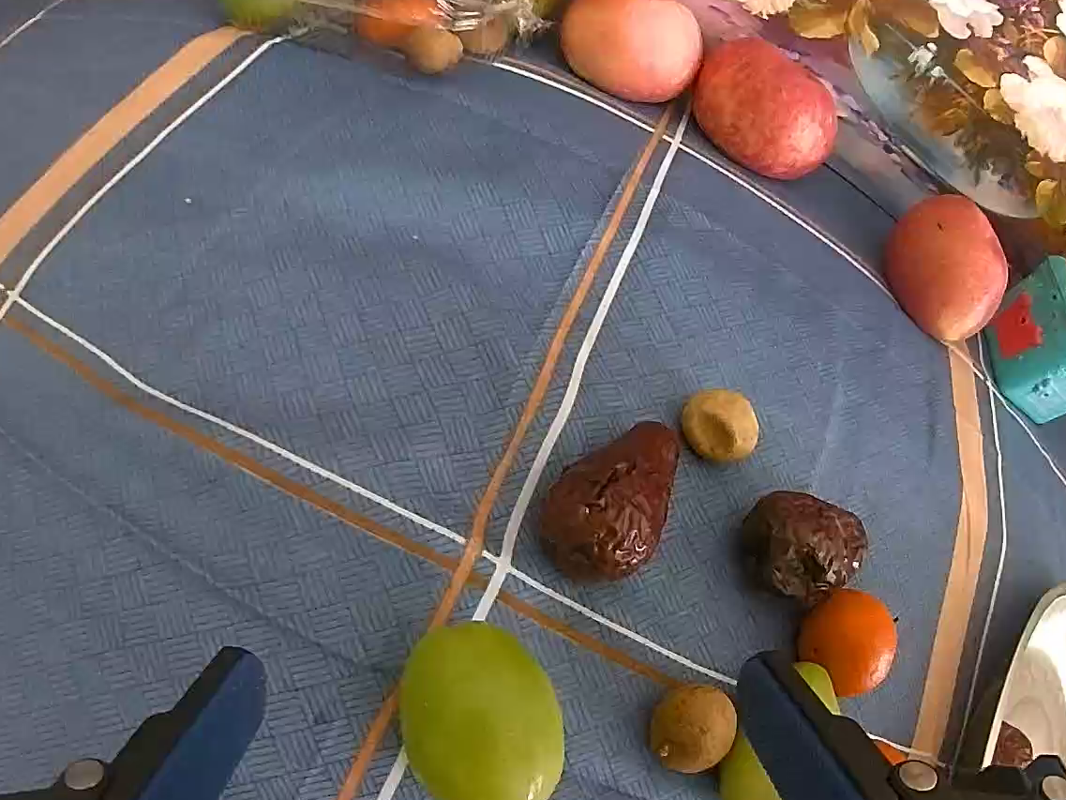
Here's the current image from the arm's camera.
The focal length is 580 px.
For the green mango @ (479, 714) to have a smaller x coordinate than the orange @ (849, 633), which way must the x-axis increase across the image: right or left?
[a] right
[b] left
[a]
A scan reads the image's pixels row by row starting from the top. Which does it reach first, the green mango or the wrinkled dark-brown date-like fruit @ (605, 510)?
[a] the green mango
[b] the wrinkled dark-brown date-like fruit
[b]
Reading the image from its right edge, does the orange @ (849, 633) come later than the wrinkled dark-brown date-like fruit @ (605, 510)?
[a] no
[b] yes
[a]
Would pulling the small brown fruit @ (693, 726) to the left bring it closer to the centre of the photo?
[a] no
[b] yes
[b]
